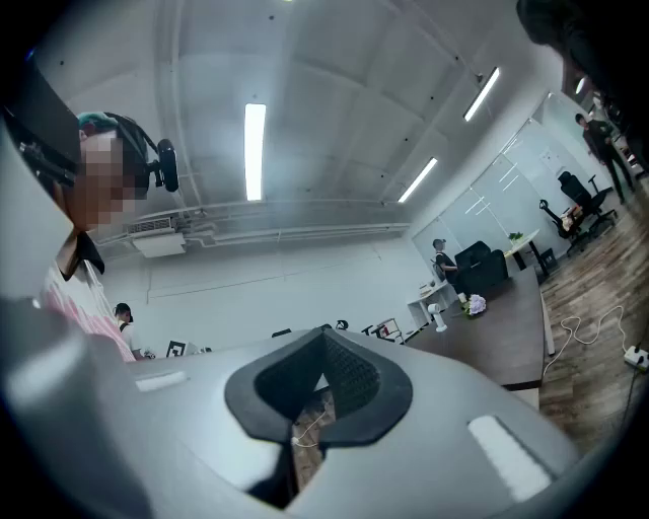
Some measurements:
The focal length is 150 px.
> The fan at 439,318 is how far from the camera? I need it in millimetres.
Around 789 millimetres.
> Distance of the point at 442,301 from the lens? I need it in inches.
Around 136.8 inches.
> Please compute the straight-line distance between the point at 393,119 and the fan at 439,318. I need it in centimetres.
Around 342.5 centimetres.
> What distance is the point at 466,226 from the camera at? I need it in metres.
Around 2.855 metres.
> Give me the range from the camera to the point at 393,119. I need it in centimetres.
Around 228.3 centimetres.
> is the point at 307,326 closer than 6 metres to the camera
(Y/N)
Y.
